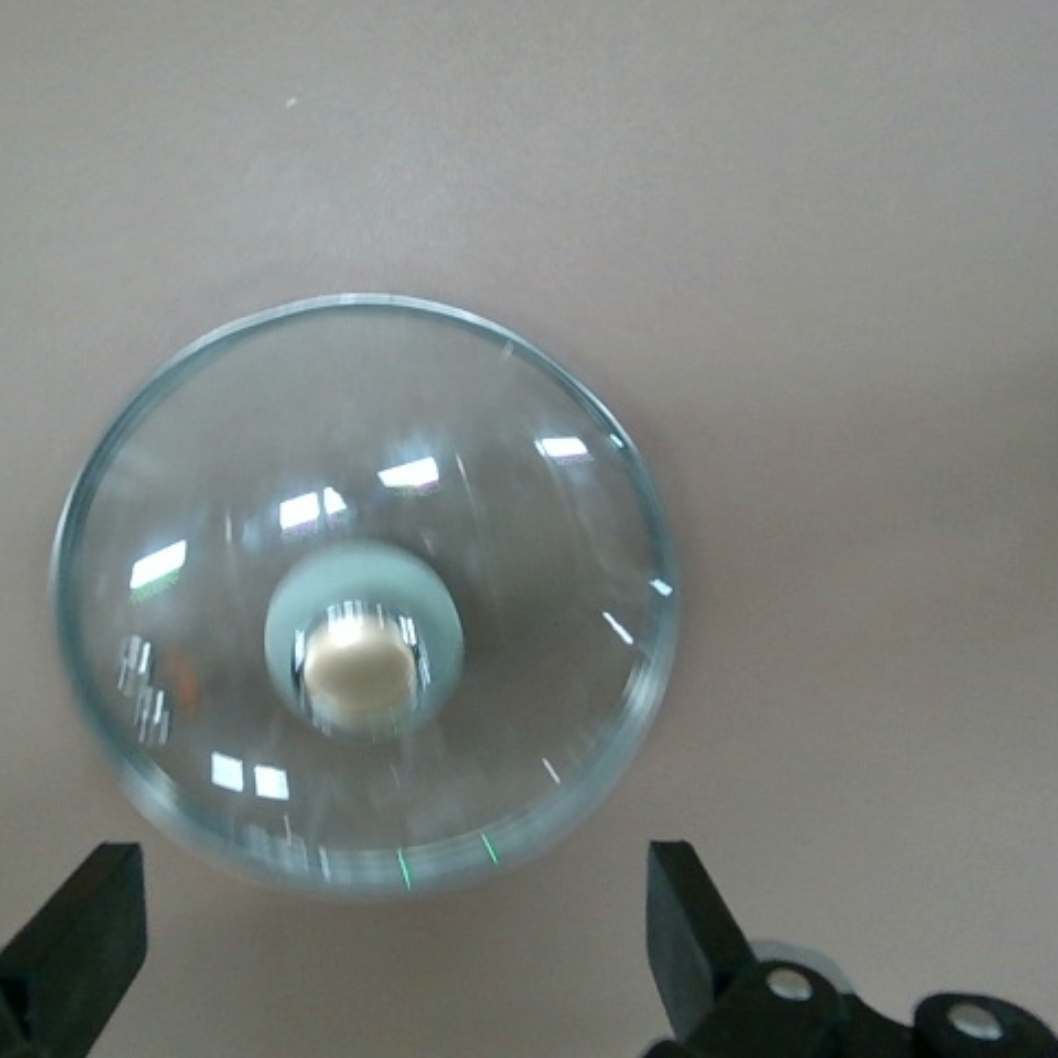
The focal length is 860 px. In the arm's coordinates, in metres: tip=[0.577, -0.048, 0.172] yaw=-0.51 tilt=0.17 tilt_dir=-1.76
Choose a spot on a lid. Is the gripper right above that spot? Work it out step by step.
Lid: at (369, 596)
Going straight down, the gripper lands at: (400, 600)
Offset right in the image ≈ -0.011 m
Offset up in the image ≈ 0.002 m
Image right, in the arm's axes = (cos(yaw), sin(yaw)) = (cos(-0.51), sin(-0.51)) = (0.873, -0.488)
Image up, in the arm's axes = (-sin(yaw), cos(yaw)) = (0.488, 0.873)
Move = offset right × image right + offset up × image up = -0.011 × (0.873, -0.488) + 0.002 × (0.488, 0.873) = (-0.009, 0.007) m
Target = tip + move = (0.577, -0.048) + (-0.009, 0.007) = (0.568, -0.041) m
Distance to move = √((-0.009)² + 0.007²) = 0.011 m
Lined up (within 0.02 m)? 0.011 < 0.02, so yes
